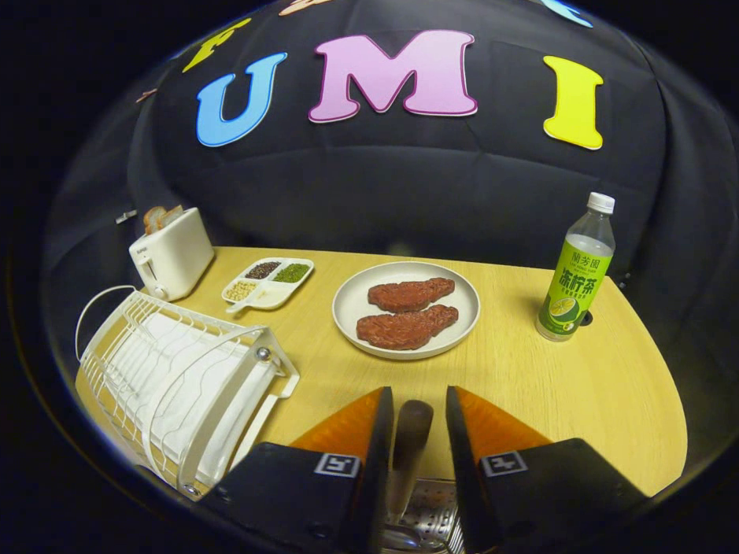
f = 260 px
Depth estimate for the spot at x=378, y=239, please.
0.578m

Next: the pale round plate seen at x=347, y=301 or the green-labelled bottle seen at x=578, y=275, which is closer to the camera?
the green-labelled bottle

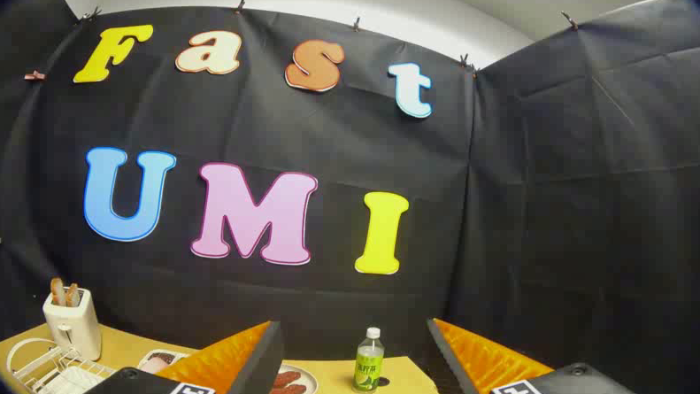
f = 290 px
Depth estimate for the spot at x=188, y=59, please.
0.797m

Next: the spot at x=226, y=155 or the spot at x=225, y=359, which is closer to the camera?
the spot at x=225, y=359

